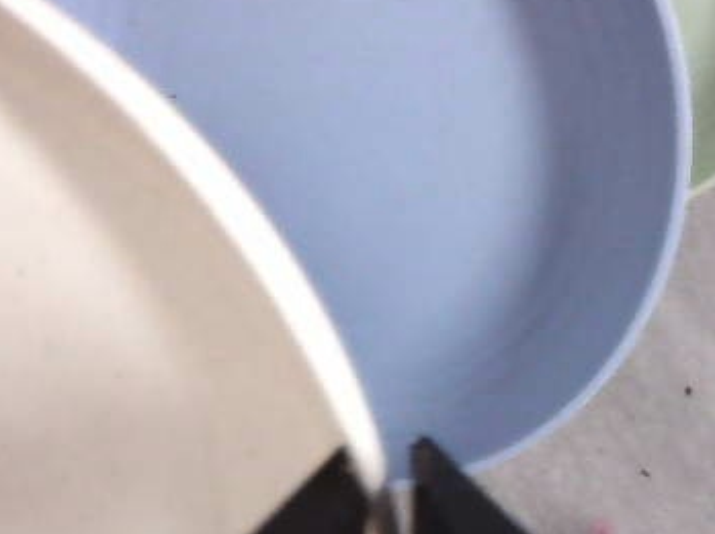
Input: Estimate the distance that separates pixel column 697, row 254 and pixel column 603, row 60.
A) 199 millimeters
B) 279 millimeters
Output: B
Input: Estimate the distance that separates pixel column 652, row 82 and pixel column 123, row 170.
A) 119 millimeters
B) 69 millimeters
C) 40 millimeters
D) 23 millimeters
Output: A
Input: Estimate the distance that separates pixel column 189, row 510 and pixel column 291, row 29.
A) 145 millimeters
B) 214 millimeters
Output: A
Input: At what distance from the camera does pixel column 384, row 395 appear?
A) 1142 millimeters
B) 553 millimeters
C) 268 millimeters
Output: C
Input: Which has the larger depth value, pixel column 123, row 170 or pixel column 291, row 29?
A) pixel column 291, row 29
B) pixel column 123, row 170
Output: A
